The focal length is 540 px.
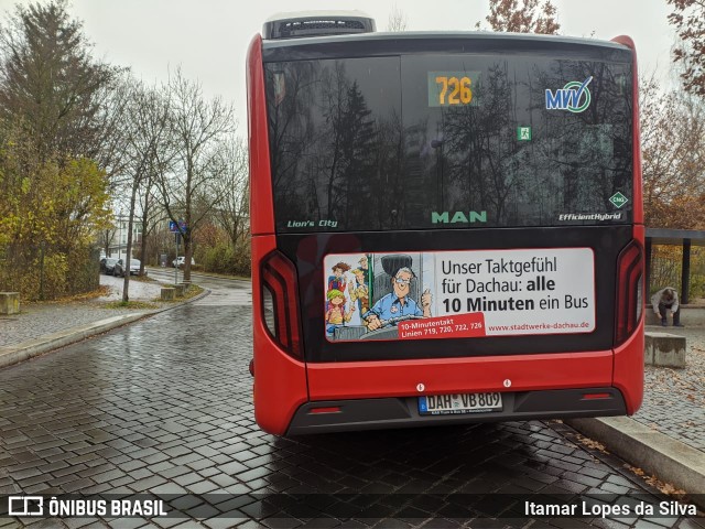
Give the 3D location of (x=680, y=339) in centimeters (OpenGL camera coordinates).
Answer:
(487, -112, -799)

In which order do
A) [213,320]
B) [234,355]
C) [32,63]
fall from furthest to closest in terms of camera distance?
[32,63] → [213,320] → [234,355]

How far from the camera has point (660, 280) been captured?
22812mm

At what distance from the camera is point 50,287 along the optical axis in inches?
744

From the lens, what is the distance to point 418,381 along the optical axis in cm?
338

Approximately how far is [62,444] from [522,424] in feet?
13.9

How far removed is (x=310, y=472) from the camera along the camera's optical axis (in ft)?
13.4

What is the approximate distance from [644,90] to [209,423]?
24773 mm

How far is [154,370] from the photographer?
317 inches

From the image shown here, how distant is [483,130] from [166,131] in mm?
22692

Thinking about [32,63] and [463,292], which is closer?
[463,292]

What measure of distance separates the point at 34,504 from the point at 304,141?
2972mm

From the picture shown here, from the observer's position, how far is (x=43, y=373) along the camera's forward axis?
7891 mm

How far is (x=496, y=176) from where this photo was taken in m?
3.51

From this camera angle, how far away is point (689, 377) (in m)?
7.35

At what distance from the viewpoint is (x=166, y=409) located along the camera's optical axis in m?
5.91

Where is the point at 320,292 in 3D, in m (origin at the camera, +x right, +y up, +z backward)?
(-0.20, -0.18, -3.38)

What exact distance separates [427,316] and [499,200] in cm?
89

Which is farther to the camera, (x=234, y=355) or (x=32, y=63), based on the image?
(x=32, y=63)

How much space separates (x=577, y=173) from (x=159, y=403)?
5.02m

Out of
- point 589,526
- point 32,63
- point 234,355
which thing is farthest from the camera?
point 32,63

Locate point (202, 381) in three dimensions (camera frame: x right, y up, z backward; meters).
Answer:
(-2.03, -1.59, -7.27)

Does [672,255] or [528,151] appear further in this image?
[672,255]
